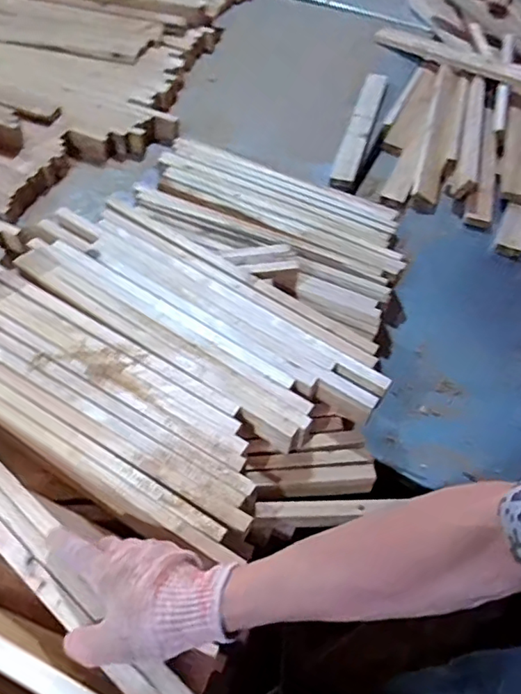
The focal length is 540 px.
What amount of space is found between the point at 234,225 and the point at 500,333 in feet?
1.654

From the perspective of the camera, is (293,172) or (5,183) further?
(293,172)

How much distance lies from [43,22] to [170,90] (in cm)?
42.0

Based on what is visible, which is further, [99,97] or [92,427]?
[99,97]

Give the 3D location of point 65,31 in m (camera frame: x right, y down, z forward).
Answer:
(-0.503, -0.812, 1.353)

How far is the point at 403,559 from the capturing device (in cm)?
39.2

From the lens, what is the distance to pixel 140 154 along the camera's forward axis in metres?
1.159

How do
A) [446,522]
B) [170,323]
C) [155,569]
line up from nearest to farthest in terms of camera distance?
1. [446,522]
2. [155,569]
3. [170,323]

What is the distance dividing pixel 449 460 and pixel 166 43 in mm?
1218

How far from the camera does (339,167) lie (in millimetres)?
1167

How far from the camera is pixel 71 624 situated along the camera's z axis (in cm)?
46.2

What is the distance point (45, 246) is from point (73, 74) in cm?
73.5

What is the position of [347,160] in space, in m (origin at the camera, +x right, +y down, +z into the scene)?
(0.183, -0.397, 1.175)

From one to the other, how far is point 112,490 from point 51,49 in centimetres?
124.7

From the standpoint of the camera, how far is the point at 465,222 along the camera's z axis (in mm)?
1121

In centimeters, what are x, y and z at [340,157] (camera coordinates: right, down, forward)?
(16.9, -40.7, 117.9)

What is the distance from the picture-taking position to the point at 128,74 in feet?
4.186

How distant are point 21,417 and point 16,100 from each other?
2.874 feet

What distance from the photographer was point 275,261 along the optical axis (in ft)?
2.906

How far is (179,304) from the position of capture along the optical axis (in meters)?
0.745

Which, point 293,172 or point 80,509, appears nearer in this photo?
point 80,509

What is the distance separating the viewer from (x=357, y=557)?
401mm

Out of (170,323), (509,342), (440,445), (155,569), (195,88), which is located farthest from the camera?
(195,88)
